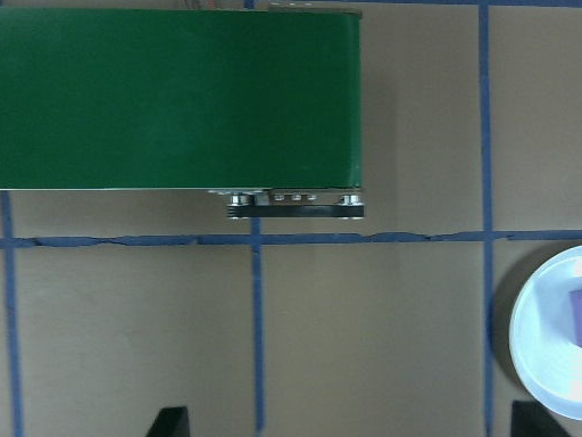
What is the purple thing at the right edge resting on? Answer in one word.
Plate
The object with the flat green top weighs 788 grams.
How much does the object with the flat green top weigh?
It weighs 788 grams.
Who's closer to the camera, the surface at (391,133) or the surface at (306,137)? Answer in JSON.
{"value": "surface at (306,137)"}
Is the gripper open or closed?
It is open
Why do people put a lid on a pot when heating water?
To make it boil faster
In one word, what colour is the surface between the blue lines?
Beige
